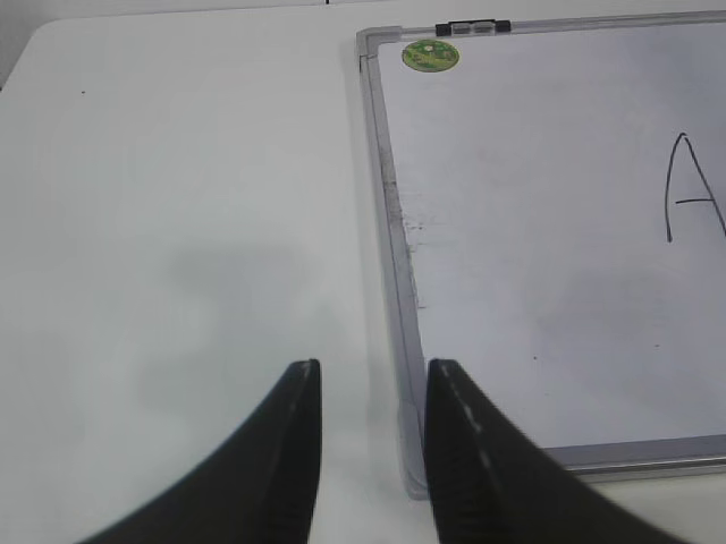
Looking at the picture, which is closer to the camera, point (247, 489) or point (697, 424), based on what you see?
point (247, 489)

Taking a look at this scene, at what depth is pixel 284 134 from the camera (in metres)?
0.480

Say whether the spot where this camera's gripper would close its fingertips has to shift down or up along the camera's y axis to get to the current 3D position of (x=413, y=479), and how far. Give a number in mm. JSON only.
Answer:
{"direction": "down", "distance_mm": 83}

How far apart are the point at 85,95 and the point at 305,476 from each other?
1.724 ft

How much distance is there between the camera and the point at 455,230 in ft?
1.303

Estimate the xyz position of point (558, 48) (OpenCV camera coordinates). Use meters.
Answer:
(0.187, -0.196, 0.538)

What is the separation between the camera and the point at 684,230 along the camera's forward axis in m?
0.390

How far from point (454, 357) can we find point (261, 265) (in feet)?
0.485

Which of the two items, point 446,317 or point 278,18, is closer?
point 446,317

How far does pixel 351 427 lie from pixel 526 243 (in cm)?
17.6

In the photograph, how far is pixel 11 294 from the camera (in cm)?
38.0

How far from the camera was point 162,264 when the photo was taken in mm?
392

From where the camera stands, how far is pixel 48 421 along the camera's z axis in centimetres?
32.2

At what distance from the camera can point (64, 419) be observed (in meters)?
0.322

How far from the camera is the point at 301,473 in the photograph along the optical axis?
0.091m

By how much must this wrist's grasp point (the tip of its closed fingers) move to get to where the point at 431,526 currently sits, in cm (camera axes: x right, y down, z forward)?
(3.1, 10.0, 15.8)

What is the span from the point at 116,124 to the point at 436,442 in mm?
476

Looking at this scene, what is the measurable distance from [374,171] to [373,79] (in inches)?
4.70

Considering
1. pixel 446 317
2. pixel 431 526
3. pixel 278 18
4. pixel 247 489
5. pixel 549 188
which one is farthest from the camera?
pixel 278 18

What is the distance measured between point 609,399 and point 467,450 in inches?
10.46

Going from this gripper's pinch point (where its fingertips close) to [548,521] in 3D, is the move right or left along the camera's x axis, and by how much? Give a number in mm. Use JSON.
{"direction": "right", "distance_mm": 19}

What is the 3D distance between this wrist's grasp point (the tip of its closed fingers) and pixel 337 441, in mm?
201

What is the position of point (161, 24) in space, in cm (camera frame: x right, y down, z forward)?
(-21.4, -24.3, 59.8)

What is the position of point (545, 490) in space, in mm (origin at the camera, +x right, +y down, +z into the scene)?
(23, 30, 72)

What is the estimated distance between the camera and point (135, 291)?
0.378m

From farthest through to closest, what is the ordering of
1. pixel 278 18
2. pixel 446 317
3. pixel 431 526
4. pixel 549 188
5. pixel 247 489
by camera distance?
pixel 278 18 > pixel 549 188 > pixel 446 317 > pixel 431 526 > pixel 247 489

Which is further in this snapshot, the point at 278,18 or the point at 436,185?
the point at 278,18
